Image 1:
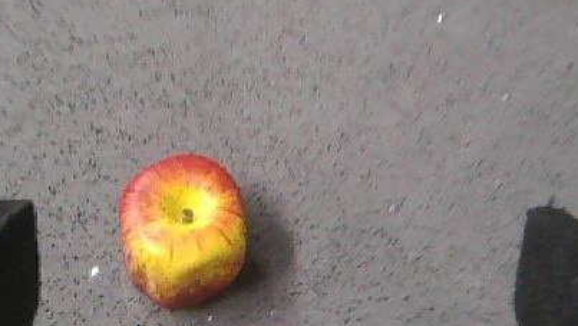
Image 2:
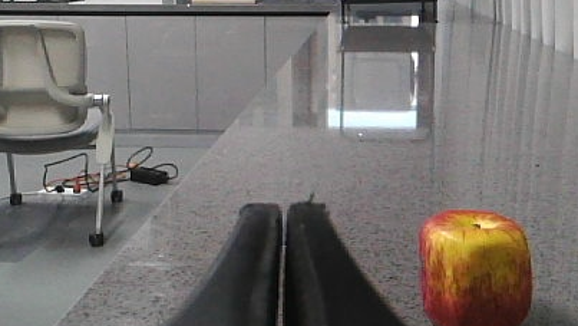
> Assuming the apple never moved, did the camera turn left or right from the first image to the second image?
Left.
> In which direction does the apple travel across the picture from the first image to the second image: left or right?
Right.
